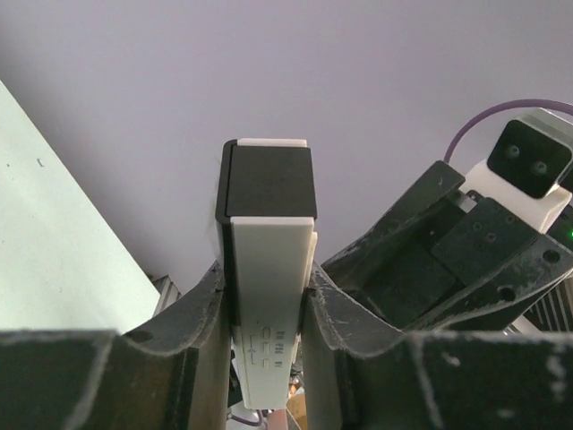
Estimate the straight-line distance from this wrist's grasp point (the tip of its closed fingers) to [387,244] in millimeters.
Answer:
103

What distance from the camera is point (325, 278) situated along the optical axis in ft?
0.382

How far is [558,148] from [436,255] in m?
0.089

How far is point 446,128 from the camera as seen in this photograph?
0.750 m

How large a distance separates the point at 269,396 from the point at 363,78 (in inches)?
25.50

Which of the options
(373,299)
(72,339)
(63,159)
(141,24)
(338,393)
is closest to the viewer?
(72,339)

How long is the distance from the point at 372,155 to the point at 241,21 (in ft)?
1.115

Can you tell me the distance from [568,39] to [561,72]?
5.5cm

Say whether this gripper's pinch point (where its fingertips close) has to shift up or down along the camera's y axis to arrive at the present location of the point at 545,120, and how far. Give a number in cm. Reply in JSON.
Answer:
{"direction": "up", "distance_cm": 7.5}

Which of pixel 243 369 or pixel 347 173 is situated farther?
pixel 347 173

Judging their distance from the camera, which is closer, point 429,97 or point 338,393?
point 338,393

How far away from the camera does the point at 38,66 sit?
63.7cm

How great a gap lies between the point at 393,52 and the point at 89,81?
1.761ft

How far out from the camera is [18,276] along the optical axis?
443 millimetres

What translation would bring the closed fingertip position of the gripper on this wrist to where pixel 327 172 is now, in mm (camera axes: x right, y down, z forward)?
(85, -102, 608)

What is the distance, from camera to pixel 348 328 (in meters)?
0.079

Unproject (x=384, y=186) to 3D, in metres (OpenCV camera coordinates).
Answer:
(0.196, -0.057, 0.780)

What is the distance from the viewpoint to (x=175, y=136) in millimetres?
703

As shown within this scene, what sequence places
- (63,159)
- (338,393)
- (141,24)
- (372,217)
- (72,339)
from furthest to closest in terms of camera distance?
(372,217) → (63,159) → (141,24) → (338,393) → (72,339)

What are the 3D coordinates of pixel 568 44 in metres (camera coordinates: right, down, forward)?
(0.516, -0.312, 0.715)

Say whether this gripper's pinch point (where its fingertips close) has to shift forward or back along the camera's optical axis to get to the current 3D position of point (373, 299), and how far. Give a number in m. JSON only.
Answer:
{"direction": "forward", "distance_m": 0.093}

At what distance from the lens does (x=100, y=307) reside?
55.9 centimetres

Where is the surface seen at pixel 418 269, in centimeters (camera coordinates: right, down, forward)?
(8.2, 3.4, 24.1)

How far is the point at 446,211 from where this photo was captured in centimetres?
24.8

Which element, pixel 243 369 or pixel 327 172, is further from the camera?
pixel 327 172

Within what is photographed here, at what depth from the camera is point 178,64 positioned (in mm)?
663

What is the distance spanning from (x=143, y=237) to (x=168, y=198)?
0.100m
